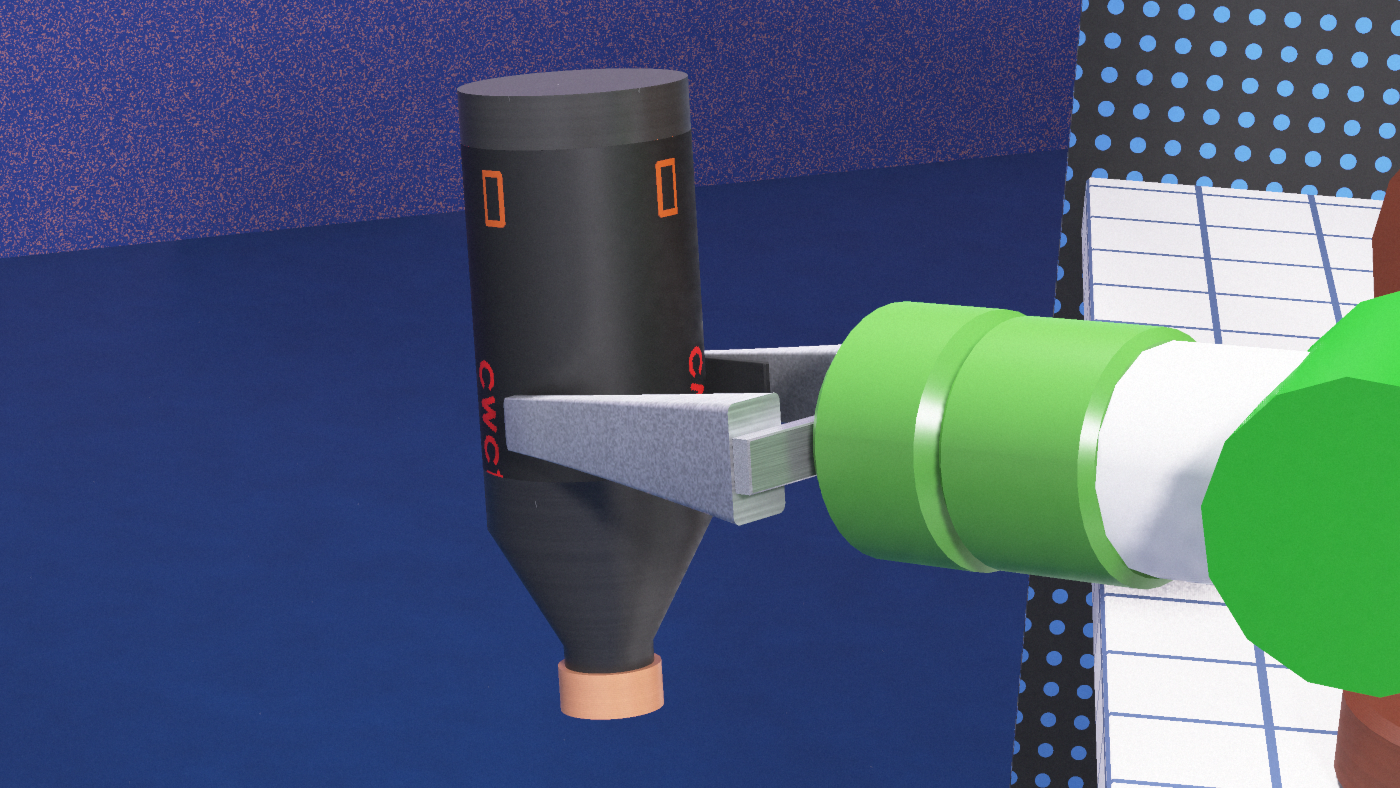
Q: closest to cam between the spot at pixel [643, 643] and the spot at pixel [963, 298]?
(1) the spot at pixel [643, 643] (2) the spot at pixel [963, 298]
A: (1) the spot at pixel [643, 643]
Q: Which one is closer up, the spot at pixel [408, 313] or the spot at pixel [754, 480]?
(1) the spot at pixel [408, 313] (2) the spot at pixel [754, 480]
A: (2) the spot at pixel [754, 480]
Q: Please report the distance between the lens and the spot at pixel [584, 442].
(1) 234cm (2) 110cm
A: (2) 110cm
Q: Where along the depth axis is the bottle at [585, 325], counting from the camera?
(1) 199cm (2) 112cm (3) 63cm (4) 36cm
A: (2) 112cm
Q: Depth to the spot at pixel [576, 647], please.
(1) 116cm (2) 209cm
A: (1) 116cm
